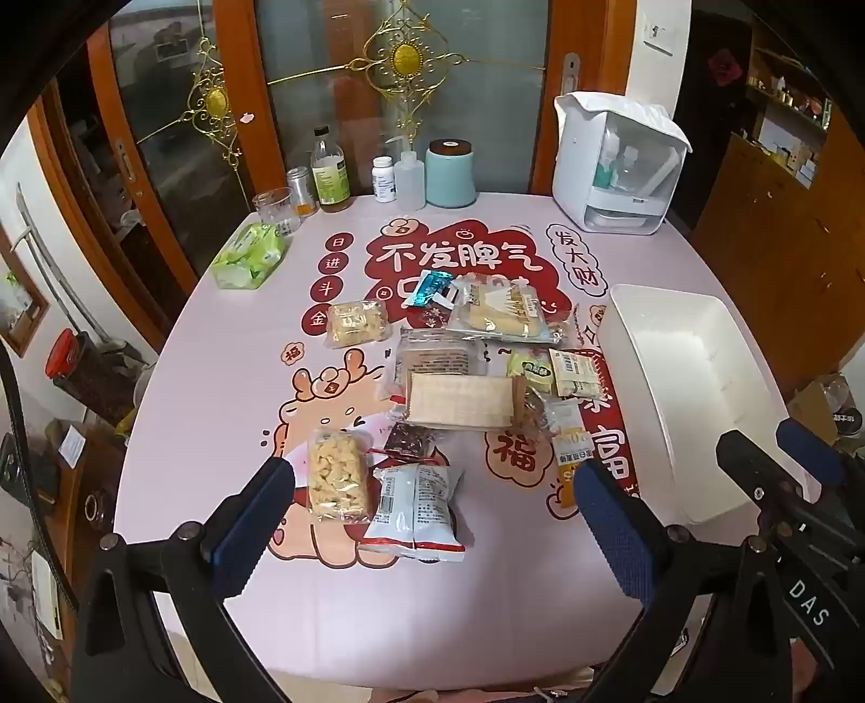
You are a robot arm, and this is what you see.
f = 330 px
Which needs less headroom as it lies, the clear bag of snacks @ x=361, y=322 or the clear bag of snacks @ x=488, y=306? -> The clear bag of snacks @ x=361, y=322
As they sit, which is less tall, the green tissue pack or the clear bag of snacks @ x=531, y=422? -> The clear bag of snacks
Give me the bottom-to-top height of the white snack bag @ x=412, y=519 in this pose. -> Roughly 5.5 cm
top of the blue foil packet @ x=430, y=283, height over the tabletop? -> Roughly 1.9 cm
